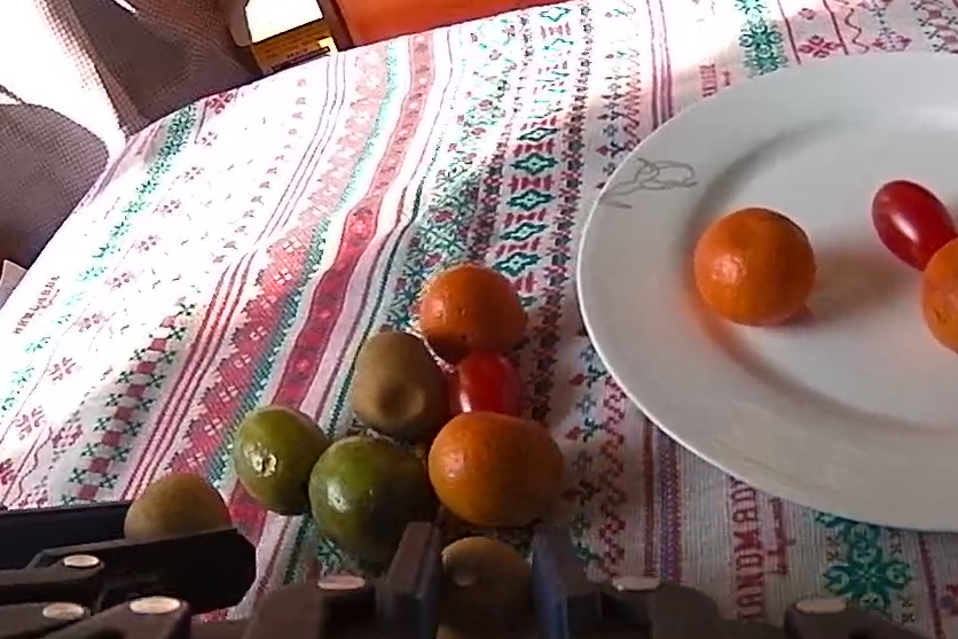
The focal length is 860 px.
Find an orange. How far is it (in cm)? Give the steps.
Location: (752, 264)
Edge pixels: (754, 208), (754, 325)
Apparent size = 325 − 208 = 117 px
Actual size ≈ 3.0 cm
Distance = focal length × actual size / apparent size = 860 × 3.0 / 117 = 22.1 cm
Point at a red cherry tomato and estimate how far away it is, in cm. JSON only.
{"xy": [484, 383], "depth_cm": 22.4}
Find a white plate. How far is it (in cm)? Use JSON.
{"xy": [840, 408], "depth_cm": 19.1}
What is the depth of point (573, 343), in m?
0.24
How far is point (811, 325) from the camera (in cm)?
21.3
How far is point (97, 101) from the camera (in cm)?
56.9
